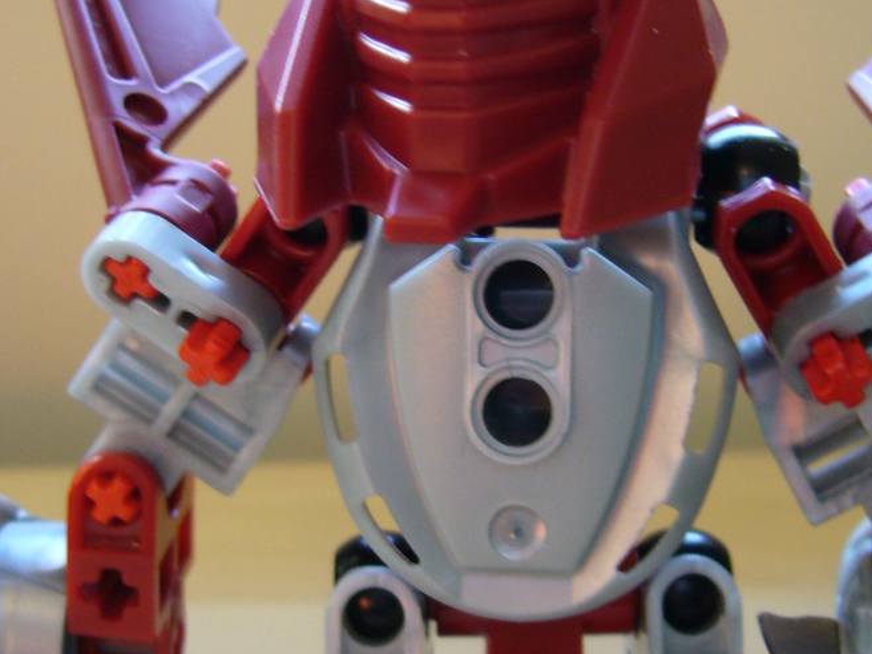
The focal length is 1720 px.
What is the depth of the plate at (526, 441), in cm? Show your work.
Edges: (316, 383), (737, 383)
Physical size ≈ 3.0 cm
Size in the image = 737 − 316 = 421 px
Distance from the camera = focal length × physical size ÷ size in the image = 1720 × 3.0 ÷ 421 = 12.3 cm
